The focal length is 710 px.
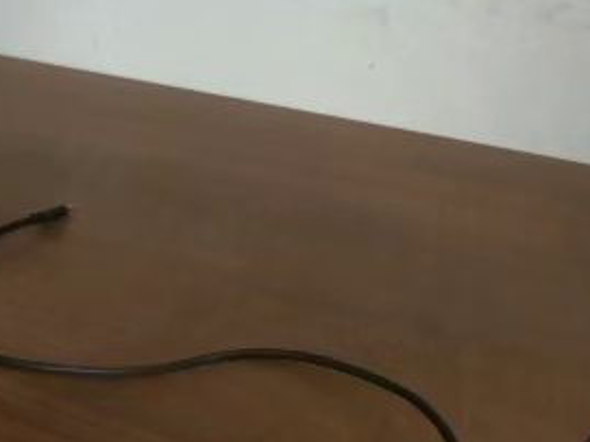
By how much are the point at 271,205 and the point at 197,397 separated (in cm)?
18.7

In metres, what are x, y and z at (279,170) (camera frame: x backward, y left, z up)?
(-0.543, 0.012, 0.039)

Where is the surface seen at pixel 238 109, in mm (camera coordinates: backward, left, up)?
(-634, 52, 101)

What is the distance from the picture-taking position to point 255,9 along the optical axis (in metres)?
0.610

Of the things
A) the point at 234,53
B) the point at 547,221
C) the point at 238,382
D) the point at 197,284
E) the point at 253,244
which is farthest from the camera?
the point at 234,53

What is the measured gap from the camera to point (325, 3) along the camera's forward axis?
59.4cm

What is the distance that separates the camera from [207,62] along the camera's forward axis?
2.115ft

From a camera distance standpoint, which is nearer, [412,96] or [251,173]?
[251,173]

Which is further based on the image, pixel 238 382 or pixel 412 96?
pixel 412 96

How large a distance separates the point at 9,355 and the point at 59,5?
0.418m

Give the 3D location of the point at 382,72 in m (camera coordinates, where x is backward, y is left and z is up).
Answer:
(-0.612, -0.075, 0.129)

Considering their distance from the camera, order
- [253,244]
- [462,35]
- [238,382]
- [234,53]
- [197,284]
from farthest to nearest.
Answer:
[234,53], [462,35], [253,244], [197,284], [238,382]

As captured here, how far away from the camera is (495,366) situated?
38.0cm

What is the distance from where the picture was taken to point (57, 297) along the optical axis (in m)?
0.388

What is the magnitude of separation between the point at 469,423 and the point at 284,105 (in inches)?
14.80

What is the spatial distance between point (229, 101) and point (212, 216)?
201 mm

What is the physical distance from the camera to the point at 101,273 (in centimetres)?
41.0

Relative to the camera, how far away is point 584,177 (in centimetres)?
58.6

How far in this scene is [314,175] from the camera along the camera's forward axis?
0.542 m

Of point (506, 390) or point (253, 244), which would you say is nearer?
point (506, 390)

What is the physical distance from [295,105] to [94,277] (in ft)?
0.983

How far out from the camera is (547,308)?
1.405ft

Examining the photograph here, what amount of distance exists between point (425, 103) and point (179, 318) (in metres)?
0.330
